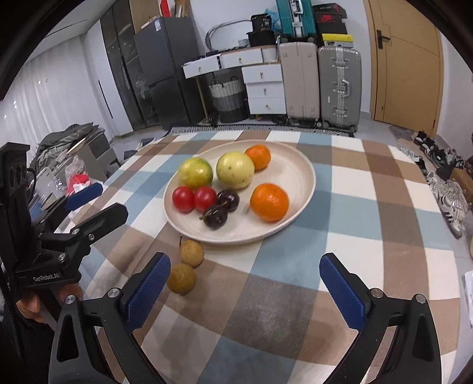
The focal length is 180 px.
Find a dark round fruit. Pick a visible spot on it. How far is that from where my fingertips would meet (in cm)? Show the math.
Where the fingertips would meet: pixel (246, 254), depth ≈ 12.9 cm
Dark round fruit: pixel (229, 198), depth ≈ 23.0 cm
Forward = object depth − fingertip depth = 23.0 − 12.9 = 10.1 cm
Right of the fingertips ≈ -2.1 cm
Down from the fingertips ≈ -4.5 cm
Distance = √(forward² + right² + down²) = √(10.1² + (-2.1)² + (-4.5)²) = 11.3 cm
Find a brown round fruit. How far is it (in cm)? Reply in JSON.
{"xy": [181, 281], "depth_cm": 16.1}
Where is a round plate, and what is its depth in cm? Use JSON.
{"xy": [289, 169], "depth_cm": 28.1}
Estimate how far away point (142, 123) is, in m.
2.515
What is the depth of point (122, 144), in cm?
255.0
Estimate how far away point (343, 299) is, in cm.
7.2
